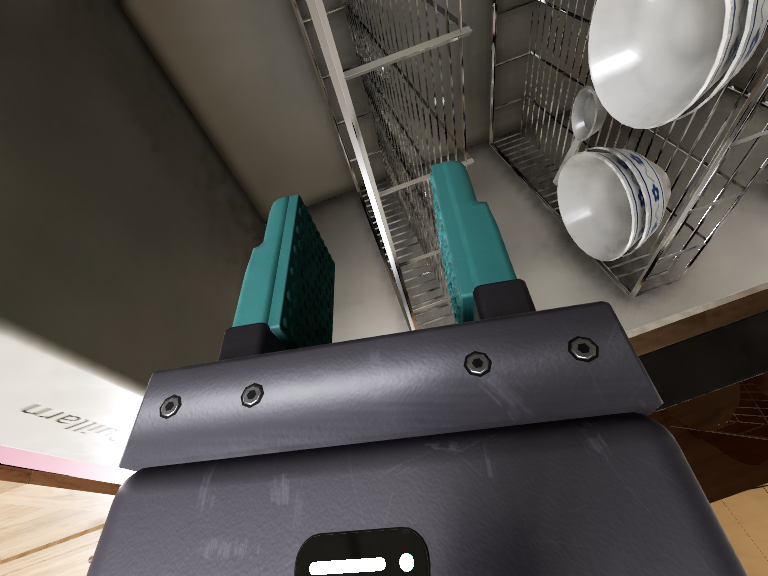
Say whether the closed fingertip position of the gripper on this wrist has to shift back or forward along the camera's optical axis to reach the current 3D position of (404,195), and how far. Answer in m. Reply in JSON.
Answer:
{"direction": "forward", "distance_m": 0.322}

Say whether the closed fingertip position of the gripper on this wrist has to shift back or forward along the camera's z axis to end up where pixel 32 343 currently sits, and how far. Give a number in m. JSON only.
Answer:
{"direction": "forward", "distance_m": 0.033}

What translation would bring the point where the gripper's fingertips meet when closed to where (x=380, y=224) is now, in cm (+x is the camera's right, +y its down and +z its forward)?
(0.1, -1.2, 7.1)

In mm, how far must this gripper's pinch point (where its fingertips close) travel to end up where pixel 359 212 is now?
449

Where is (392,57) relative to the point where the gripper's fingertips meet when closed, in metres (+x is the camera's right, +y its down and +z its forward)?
(0.006, -0.066, 0.009)

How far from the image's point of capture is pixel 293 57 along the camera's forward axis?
17.24 inches

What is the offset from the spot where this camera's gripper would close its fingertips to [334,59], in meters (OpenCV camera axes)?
(-0.016, -0.061, 0.003)

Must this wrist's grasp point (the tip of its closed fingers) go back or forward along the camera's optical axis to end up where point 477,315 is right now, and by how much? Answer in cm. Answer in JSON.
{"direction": "back", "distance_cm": 5.1}

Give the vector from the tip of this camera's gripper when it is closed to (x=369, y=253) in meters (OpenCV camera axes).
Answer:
(-0.018, -0.025, 0.380)

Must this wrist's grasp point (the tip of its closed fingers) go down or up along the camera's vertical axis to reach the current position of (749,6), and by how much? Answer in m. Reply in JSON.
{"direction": "up", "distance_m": 0.129}

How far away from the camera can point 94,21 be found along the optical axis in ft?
1.000

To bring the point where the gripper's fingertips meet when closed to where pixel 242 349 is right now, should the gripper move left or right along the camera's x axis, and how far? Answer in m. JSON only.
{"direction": "left", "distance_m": 0.030}

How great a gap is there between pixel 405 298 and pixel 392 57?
6.18 inches

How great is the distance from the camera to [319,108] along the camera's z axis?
49.1cm

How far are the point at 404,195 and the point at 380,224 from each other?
0.265 meters

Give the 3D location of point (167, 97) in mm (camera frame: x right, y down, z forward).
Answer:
(-244, -215, 397)

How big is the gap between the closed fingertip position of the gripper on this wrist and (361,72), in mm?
62

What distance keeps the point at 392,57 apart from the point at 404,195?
1.033 ft

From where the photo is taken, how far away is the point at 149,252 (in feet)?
0.872
